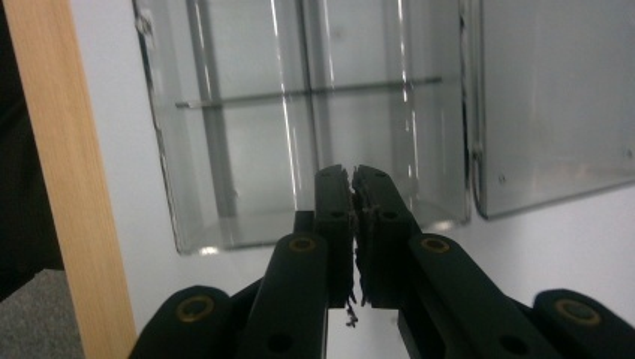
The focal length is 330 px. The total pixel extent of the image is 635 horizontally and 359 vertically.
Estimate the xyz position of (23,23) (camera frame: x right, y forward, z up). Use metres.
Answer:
(-0.159, 0.176, 0.085)

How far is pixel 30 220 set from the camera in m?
0.226

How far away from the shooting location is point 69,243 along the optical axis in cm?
19.8

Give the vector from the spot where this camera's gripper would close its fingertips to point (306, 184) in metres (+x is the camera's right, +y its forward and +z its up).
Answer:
(-0.014, 0.062, 0.006)

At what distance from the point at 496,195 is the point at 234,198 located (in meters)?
0.144

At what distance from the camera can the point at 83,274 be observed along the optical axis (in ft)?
0.662

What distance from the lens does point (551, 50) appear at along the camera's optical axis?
16.7cm

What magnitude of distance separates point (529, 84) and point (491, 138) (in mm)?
33

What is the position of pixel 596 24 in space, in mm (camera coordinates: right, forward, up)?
(144, 165, 80)

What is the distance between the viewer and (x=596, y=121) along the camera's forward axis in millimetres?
174

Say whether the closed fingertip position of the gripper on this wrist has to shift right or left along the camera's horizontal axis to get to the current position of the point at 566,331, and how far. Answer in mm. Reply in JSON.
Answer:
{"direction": "right", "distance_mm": 31}

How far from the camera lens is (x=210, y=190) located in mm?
173

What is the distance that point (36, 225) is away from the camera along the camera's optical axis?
22.7cm

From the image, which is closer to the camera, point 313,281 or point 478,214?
point 313,281

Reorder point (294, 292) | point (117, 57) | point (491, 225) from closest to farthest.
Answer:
point (294, 292) → point (117, 57) → point (491, 225)

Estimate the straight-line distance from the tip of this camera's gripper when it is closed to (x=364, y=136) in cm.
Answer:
6.8

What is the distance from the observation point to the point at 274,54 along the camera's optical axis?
0.161 m

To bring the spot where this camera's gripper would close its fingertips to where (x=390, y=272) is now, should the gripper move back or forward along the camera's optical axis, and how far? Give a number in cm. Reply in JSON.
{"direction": "back", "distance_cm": 3.4}

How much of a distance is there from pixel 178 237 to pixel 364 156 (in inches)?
4.32

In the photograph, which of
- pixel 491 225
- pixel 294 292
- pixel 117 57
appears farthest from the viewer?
pixel 491 225

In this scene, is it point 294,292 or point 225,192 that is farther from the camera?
point 225,192

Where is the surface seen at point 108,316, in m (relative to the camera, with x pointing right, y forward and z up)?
(-0.133, 0.207, -0.088)

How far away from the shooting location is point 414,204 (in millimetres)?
178

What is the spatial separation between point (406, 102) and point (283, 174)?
74 millimetres

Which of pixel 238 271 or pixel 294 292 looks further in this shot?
pixel 238 271

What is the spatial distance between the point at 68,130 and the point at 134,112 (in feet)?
0.176

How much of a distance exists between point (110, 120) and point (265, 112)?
81 mm
